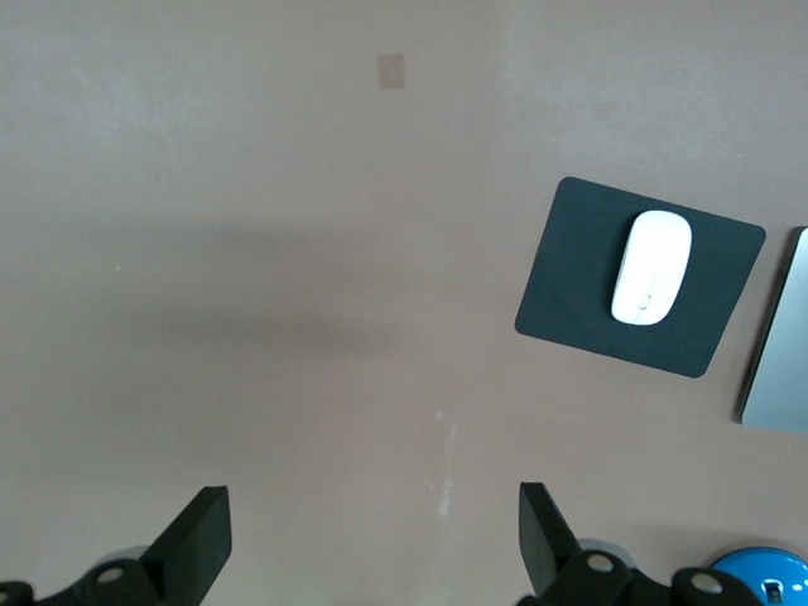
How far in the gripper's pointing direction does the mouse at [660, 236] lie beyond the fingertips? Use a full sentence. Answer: Moving straight along its axis, the tool tip reaches the level of the mouse at [660, 236] after 297 millimeters.
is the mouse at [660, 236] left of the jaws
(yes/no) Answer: No
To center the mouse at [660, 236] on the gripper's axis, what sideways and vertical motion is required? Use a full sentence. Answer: To center the mouse at [660, 236] on the tool axis, the gripper moves 244 millimeters to the right and 103 millimeters up.
